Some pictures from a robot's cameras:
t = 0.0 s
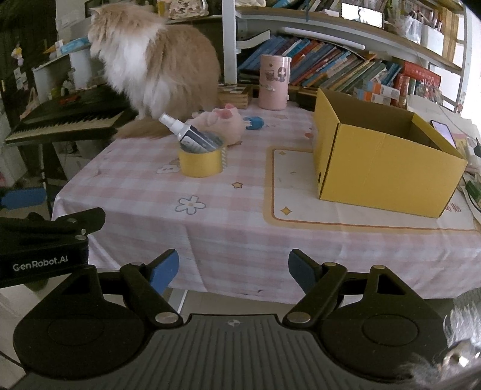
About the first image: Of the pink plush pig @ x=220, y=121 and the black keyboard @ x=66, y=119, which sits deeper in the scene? black keyboard
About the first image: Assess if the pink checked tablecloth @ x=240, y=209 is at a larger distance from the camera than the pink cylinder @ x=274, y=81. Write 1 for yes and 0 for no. 0
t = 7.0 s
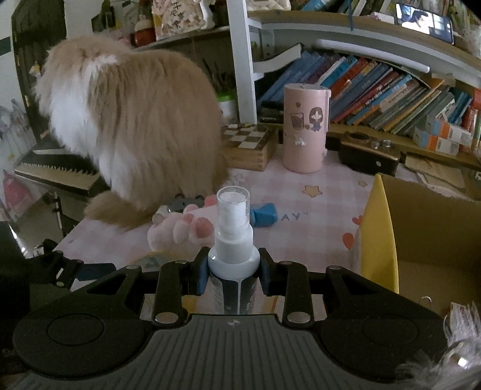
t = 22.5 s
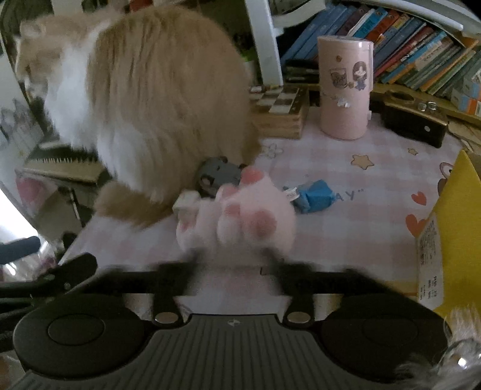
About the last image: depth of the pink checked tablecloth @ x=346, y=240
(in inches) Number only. 8.1
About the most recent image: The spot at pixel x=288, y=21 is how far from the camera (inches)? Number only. 13.4
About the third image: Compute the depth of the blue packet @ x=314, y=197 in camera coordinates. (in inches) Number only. 8.9
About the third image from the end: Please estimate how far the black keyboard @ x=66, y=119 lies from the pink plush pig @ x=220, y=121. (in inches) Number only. 27.1
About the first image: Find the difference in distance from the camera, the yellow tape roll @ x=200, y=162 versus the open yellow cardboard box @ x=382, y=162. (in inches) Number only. 3.7
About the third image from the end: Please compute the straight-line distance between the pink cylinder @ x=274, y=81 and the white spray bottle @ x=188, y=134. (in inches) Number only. 14.0
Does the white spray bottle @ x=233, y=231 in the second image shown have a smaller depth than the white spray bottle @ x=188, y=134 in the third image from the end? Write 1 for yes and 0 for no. 1
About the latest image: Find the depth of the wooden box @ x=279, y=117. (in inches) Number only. 12.9
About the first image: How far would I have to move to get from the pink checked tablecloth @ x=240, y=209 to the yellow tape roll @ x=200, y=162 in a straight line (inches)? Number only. 3.9
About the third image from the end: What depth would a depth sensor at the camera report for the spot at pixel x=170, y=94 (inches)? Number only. 17.1
